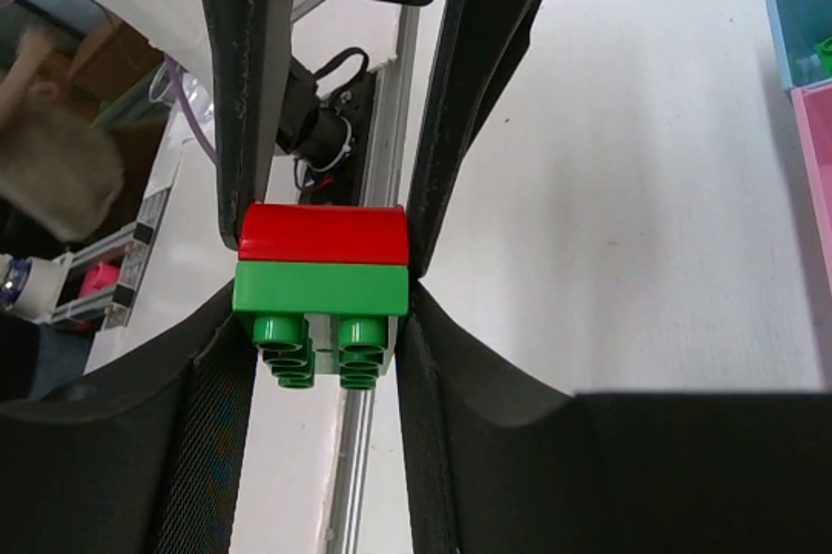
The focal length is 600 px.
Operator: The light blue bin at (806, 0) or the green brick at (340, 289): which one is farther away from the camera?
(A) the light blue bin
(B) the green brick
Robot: A
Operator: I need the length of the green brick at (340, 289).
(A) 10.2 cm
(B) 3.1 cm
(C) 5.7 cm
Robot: B
